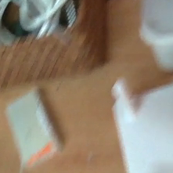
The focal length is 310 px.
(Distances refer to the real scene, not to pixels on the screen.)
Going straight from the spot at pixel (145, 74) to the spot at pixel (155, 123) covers 81mm.
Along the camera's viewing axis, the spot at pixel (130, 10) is 460mm out.
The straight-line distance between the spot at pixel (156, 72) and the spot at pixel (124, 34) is 84mm.
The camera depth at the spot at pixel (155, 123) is 336mm.
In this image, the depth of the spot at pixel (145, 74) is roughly 393mm.
